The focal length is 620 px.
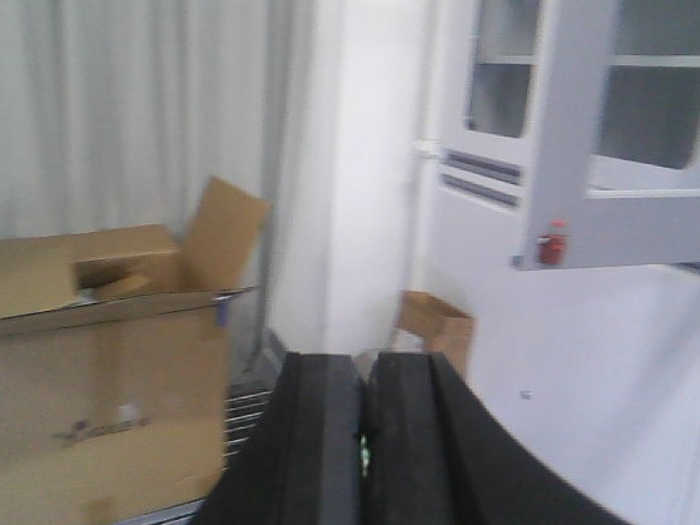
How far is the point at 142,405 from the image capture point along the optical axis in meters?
1.282

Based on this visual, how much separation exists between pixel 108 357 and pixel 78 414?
124mm

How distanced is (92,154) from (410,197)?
2.954 feet

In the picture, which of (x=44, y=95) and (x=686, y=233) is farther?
(x=44, y=95)

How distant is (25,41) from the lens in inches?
60.16

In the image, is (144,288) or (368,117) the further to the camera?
(368,117)

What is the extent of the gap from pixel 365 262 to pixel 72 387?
92.5cm

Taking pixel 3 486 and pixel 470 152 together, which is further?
pixel 470 152

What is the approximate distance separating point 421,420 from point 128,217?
1.794 metres

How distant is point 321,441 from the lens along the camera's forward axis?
9.1 cm

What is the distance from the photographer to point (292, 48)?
5.641ft

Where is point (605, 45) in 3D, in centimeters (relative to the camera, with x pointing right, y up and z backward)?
(30.5, 25.9, -72.7)

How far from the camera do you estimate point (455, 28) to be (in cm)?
157.7

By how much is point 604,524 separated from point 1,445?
4.413ft

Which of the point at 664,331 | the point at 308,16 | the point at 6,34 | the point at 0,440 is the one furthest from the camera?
the point at 308,16

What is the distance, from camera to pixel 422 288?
1.872 meters

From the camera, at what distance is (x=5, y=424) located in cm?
118.3

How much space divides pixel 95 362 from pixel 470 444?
4.094 ft

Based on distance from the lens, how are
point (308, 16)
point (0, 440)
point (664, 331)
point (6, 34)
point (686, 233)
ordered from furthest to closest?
point (308, 16) > point (6, 34) > point (0, 440) > point (664, 331) > point (686, 233)

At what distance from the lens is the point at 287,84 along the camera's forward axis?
1744 millimetres

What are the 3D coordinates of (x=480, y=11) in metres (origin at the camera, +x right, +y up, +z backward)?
(0.313, 0.603, -1.465)

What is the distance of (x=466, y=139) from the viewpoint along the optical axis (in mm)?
1595

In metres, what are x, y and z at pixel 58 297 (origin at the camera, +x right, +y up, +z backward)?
(-0.562, -0.067, -1.223)
